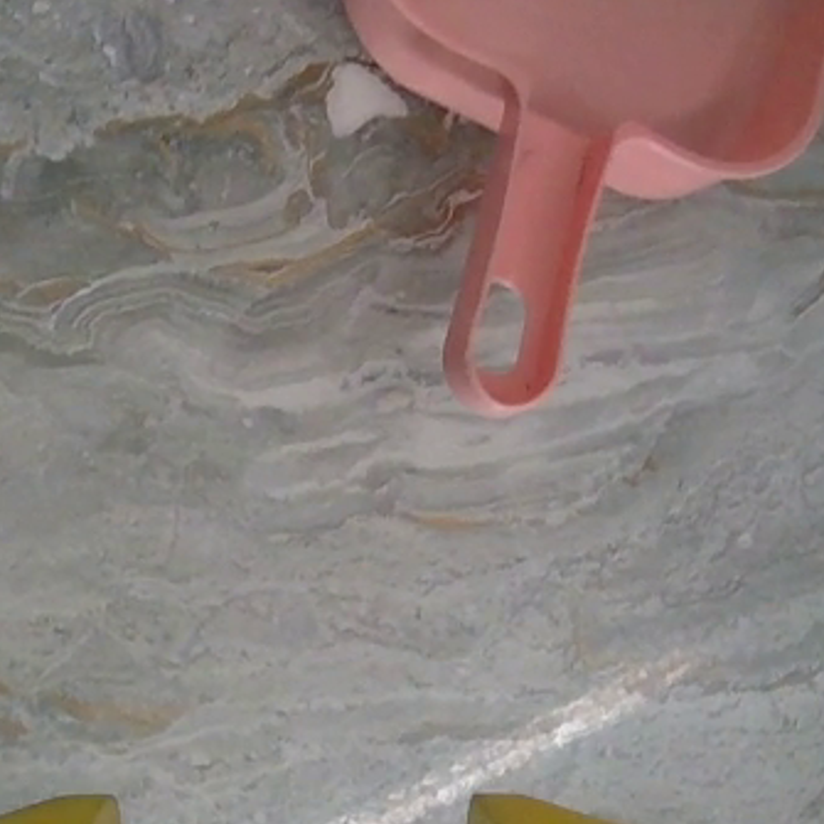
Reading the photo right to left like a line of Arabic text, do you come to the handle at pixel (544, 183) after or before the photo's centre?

before

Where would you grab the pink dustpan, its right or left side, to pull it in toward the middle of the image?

left

